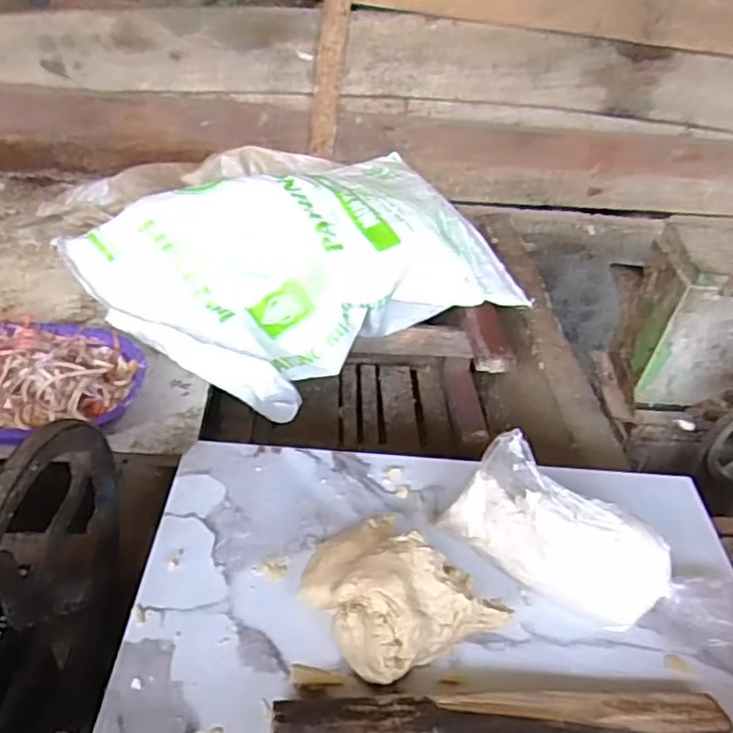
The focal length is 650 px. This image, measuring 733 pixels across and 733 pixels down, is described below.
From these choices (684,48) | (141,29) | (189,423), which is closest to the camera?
(189,423)

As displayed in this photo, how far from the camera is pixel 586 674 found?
0.477 meters

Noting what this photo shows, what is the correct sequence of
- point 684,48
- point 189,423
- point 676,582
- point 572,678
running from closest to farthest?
1. point 572,678
2. point 676,582
3. point 189,423
4. point 684,48

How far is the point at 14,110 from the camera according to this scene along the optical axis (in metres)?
1.363

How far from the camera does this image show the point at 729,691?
474 mm

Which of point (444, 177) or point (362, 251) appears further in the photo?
point (444, 177)

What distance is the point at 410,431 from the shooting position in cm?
119.7

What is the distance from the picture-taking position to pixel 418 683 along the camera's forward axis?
46.7 cm

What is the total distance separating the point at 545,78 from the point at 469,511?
1222 mm

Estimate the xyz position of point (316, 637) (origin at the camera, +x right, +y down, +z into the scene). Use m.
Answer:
(-0.037, 0.202, 0.484)

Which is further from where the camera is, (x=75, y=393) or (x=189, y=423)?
(x=189, y=423)

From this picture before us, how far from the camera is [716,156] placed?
162.8 cm

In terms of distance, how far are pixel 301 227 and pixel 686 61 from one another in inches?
40.90

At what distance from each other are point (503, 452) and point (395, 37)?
1.150 meters

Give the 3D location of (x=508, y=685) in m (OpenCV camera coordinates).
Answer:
(0.102, 0.229, 0.466)

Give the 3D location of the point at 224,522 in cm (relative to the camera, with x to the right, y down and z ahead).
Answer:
(-12.2, 13.4, 55.9)

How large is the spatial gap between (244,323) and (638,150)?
45.03 inches

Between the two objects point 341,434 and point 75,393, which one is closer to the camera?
point 75,393

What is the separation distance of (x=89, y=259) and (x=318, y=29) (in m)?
0.708

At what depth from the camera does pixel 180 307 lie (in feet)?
3.241

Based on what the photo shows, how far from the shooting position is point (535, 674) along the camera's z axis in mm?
476

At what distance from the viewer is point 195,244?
1004mm

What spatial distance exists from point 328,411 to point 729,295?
679mm
